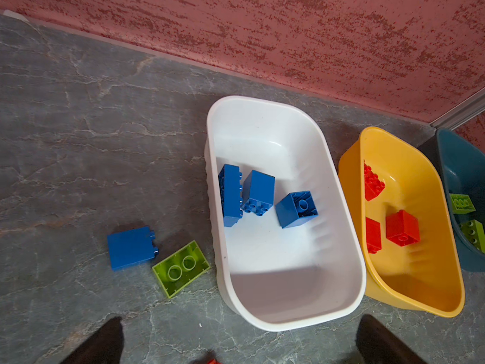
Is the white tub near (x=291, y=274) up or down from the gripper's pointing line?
down

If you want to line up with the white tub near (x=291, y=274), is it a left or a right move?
right

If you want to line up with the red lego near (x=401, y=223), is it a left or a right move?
right

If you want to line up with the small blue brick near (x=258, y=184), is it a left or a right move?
right

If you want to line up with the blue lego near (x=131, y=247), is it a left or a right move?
left

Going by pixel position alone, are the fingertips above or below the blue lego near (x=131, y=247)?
below

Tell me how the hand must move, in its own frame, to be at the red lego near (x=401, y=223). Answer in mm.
right: 252 millimetres, then down: 114 millimetres, then forward: 245 millimetres

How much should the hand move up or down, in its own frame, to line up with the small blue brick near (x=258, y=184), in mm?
down: 33 millimetres

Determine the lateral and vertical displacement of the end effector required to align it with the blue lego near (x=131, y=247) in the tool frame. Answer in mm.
left: 104 millimetres, then down: 60 millimetres

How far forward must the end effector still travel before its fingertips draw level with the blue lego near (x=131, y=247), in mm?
126 millimetres

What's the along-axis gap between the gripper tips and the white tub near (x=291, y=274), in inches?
6.3 inches

